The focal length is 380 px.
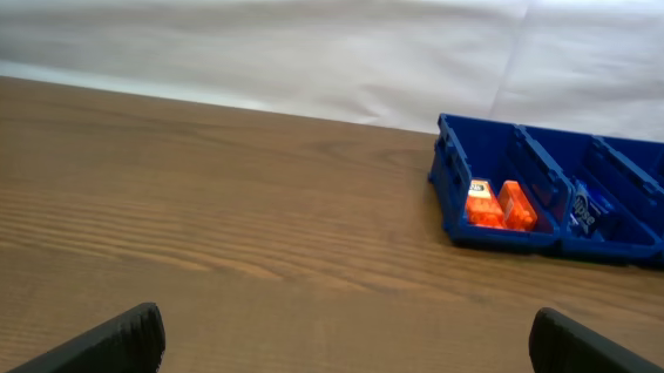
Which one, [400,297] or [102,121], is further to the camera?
[102,121]

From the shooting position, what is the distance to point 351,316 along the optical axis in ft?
0.98

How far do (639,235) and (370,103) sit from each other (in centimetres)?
37.0

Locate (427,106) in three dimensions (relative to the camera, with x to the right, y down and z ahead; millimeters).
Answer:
(145, -122, 574)

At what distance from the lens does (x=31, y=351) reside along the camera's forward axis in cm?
24.9

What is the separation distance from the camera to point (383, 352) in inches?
10.76

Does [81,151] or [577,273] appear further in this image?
[81,151]

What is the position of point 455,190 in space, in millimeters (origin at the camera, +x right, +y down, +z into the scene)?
(123, 4, 374)

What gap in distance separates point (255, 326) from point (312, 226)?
0.412ft

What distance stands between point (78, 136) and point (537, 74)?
0.62 m

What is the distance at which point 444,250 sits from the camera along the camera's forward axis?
373 mm

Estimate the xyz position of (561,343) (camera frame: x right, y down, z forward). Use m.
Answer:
(0.048, 0.033, 0.078)

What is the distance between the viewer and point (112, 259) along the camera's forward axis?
0.32m

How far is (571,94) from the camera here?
55.0 cm

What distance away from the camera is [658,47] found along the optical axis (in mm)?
508

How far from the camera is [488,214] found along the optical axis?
384mm

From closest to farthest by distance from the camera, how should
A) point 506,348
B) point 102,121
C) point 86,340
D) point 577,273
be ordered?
1. point 86,340
2. point 506,348
3. point 577,273
4. point 102,121

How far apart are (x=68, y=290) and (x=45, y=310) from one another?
20 millimetres

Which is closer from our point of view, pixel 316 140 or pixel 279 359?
pixel 279 359

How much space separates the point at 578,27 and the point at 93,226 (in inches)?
24.59

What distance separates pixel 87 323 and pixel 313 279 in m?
0.17

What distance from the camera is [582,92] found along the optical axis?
1.793ft

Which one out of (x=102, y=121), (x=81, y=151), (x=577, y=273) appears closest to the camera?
(x=577, y=273)
